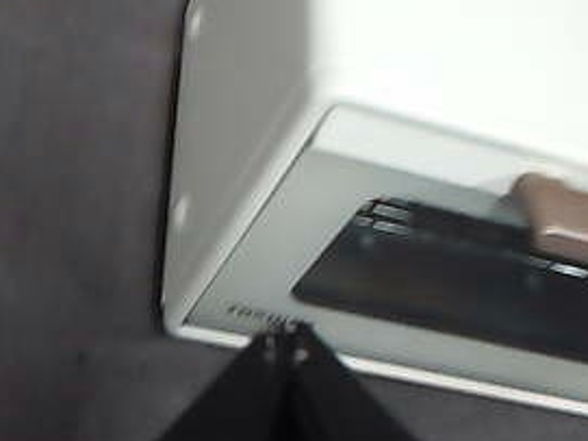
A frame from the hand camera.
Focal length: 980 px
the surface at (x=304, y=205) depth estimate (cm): 35.9
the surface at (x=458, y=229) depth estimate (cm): 37.2
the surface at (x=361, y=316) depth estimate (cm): 43.1
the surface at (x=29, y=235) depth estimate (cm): 46.9
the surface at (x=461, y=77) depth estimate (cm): 33.0
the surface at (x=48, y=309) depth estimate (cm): 45.3
